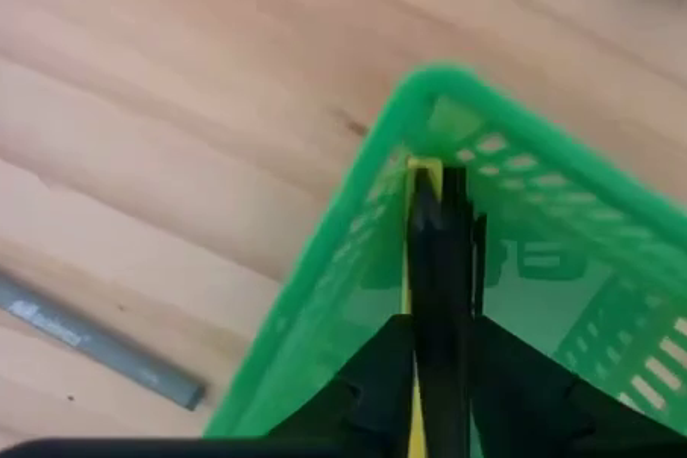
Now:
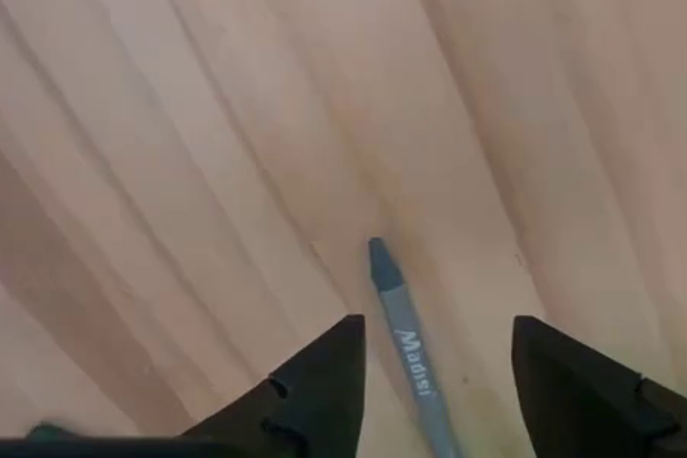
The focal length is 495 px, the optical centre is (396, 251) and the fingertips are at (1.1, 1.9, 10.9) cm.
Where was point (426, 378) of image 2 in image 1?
[68, 329]
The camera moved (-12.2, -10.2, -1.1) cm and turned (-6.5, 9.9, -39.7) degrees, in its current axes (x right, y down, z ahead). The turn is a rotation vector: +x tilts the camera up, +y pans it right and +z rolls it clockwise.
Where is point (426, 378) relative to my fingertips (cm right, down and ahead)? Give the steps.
Match in image 1: (68, 329)
Lens distortion: small
With the camera's turn undone = (68, 329) rotated by (6.5, -9.9, 39.7) degrees = (-21, -12)
Shift in x = -21 - 426 = -447 px
Pixels from centre = -21 - 396 = -417 px
Depth = (focal length · move right - pixels from centre · move ahead) / shift = (495 · (-12.2) - (-417) · (-1.1)) / (-447) = (-6039 - 458.7) / (-447) = -6497.7 / (-447) = 14.5 cm
Right of the camera = (x - centre x) · depth / focal length = (426 - 396) · 14.5 / 495 = 0.9 cm
Down from the camera = (y - centre y) · depth / focal length = (378 - 251) · 14.5 / 495 = 3.7 cm
From the fingertips = (right, down, depth) - fingertips = (0.9, 3.7, 14.5) - (1.1, 1.9, 10.9) = (-0.2, 1.8, 3.6) cm
Between the fingers? no
